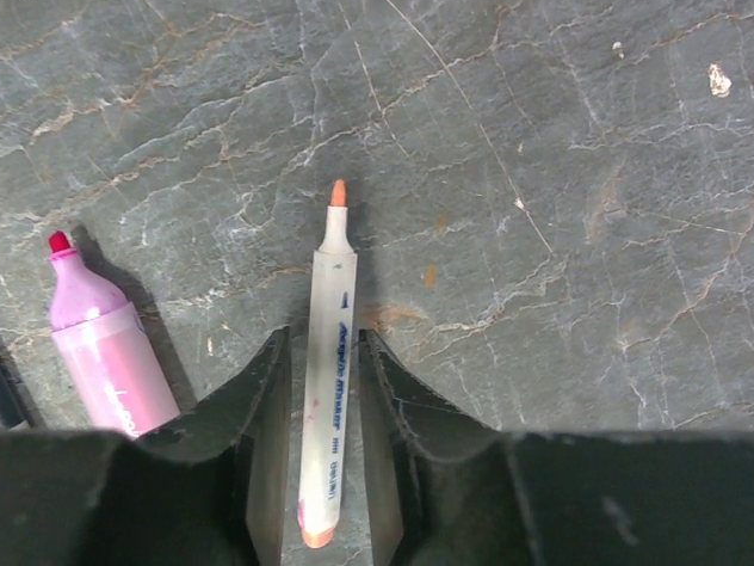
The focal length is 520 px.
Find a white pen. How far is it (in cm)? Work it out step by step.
Position in the image: (332, 296)
Opposite edges: (307, 362), (349, 365)
Size in pixels = sqrt((349 - 307)**2 + (365 - 362)**2) = 42 px
Physical size ~ 1.2 cm
Depth = focal length * physical size / size in pixels = 520 * 1.2 / 42 = 14.9 cm
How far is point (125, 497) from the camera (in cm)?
4.0
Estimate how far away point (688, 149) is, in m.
0.16
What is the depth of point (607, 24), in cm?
15.0
